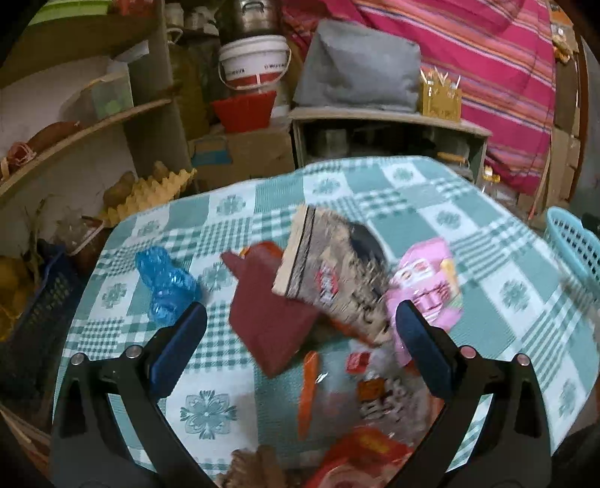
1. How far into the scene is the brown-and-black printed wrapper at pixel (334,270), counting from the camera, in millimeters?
139 millimeters
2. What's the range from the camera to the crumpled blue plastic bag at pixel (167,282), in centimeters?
19.2 centimeters
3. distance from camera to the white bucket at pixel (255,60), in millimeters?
682 millimeters
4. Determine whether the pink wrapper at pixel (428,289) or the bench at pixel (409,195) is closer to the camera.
the pink wrapper
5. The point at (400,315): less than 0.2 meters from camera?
yes
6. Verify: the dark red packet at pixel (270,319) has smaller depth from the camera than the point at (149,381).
no
